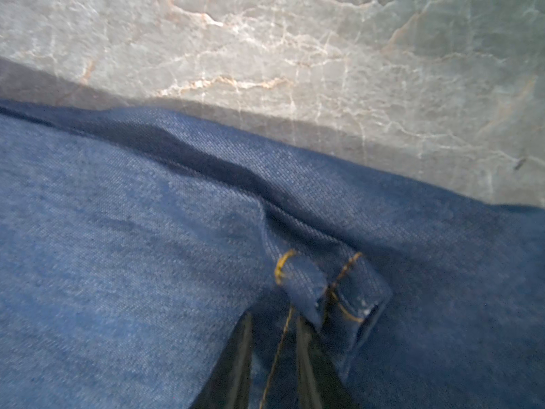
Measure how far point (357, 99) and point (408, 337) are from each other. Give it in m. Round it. ~0.09 m
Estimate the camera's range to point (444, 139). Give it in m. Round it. ~0.09 m
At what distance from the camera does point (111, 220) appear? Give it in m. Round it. ~0.09 m
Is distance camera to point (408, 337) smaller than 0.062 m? No
